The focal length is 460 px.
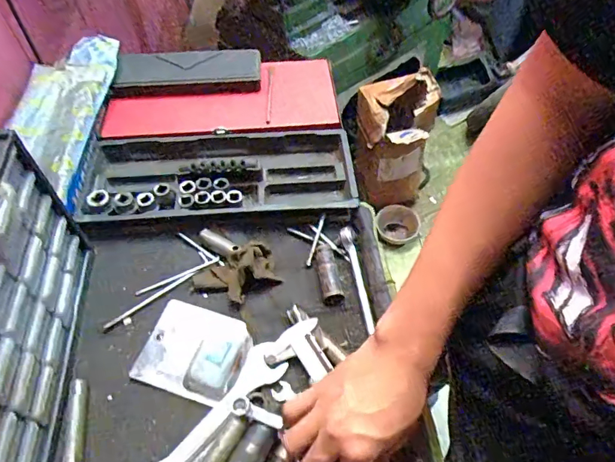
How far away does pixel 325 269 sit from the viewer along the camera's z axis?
580mm

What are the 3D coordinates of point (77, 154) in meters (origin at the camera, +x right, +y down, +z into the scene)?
(-0.310, -0.103, 0.616)

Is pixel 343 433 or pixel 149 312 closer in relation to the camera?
pixel 343 433

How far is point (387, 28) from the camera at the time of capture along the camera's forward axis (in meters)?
1.324

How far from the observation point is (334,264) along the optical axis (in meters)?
0.584

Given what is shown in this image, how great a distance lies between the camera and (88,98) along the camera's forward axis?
0.681 m

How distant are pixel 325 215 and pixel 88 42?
0.491 metres

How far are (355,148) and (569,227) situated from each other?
1025 mm

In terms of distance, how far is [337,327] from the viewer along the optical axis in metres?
0.551

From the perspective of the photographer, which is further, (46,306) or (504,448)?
(46,306)

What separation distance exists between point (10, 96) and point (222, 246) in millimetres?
458

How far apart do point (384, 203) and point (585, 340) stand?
1.325 meters

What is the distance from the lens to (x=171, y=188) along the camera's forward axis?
646 mm

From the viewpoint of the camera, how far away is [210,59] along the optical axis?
0.780m

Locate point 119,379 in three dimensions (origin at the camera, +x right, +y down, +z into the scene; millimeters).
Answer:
(-212, 167, 516)

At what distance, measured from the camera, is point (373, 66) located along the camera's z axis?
4.700 ft

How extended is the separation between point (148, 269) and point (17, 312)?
17.5 cm

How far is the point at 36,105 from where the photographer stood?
653 mm

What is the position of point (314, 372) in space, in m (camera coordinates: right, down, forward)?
(0.008, 0.157, 0.507)

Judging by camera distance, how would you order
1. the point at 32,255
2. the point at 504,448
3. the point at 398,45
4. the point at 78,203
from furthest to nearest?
the point at 398,45, the point at 78,203, the point at 32,255, the point at 504,448

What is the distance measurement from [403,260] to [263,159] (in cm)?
91.7

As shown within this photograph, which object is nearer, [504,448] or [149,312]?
[504,448]

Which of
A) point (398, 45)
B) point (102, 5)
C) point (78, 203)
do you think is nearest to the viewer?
point (78, 203)
